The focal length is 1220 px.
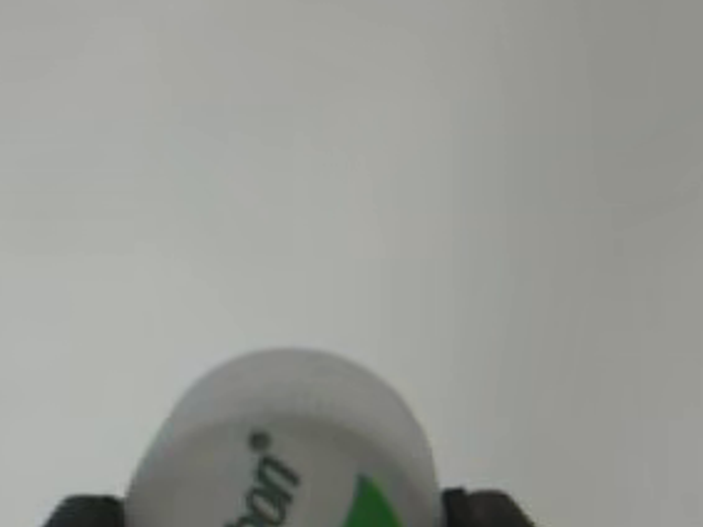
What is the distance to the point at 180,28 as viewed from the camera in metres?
0.25

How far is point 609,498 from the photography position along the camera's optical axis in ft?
0.91

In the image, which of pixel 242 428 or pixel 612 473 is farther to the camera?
pixel 612 473

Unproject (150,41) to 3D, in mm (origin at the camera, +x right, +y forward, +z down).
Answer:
(-41, 248, -45)

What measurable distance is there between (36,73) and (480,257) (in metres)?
0.10

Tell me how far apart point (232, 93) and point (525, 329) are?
0.08 metres

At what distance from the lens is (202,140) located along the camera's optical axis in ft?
0.83

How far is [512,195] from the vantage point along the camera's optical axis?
10.23 inches

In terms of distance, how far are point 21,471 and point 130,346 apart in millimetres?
38

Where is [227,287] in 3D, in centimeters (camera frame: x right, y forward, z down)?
(-2.7, 26.0, 0.5)

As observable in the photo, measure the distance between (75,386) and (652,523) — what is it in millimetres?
134

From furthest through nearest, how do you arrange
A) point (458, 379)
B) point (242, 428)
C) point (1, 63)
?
point (458, 379) > point (1, 63) > point (242, 428)

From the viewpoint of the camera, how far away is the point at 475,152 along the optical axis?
257mm

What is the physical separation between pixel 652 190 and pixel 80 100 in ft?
0.40

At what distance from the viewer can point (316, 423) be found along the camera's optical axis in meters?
0.11

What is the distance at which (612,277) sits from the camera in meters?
0.27

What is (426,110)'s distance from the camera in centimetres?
25.5

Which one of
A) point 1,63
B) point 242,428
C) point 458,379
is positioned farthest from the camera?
point 458,379

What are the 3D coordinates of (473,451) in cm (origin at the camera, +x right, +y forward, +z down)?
(2.7, 27.2, 4.2)

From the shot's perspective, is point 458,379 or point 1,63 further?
point 458,379

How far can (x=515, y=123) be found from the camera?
256 mm

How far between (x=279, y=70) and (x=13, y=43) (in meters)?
0.05

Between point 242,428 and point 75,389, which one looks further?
point 75,389
